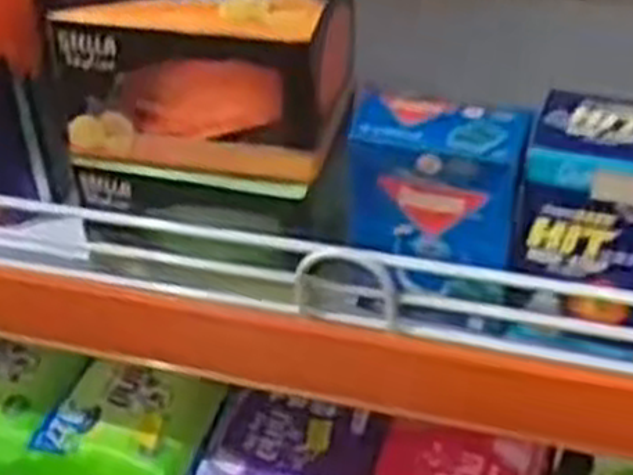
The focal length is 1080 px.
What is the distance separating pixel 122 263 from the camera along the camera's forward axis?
0.481 m

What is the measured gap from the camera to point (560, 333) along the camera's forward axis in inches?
16.94

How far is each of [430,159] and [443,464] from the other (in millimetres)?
226

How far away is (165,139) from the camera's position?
42.4 cm

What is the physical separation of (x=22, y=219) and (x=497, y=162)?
0.235 m

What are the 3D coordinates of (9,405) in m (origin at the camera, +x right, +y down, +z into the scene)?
(-0.168, 0.092, 0.584)

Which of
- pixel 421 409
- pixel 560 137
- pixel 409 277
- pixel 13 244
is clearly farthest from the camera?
pixel 421 409

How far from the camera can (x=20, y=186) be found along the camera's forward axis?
0.494 meters

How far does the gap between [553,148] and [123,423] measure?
0.287 metres

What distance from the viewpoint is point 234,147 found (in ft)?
1.384

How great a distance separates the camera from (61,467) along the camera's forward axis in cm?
56.2

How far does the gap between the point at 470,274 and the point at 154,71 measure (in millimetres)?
146

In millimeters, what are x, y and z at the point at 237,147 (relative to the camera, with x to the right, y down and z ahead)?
(-31, -35, 422)

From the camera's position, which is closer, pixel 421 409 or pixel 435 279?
pixel 435 279

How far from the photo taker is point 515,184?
39.2cm

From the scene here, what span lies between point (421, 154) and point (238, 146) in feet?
0.245

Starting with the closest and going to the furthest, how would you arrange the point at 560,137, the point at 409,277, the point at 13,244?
the point at 560,137, the point at 409,277, the point at 13,244

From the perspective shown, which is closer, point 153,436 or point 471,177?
point 471,177

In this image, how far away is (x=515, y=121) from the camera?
398 mm

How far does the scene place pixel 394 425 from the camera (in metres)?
0.593

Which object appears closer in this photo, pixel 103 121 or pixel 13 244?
pixel 103 121

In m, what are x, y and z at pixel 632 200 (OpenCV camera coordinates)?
(0.111, -0.013, 0.382)

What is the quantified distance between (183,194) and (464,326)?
5.08 inches
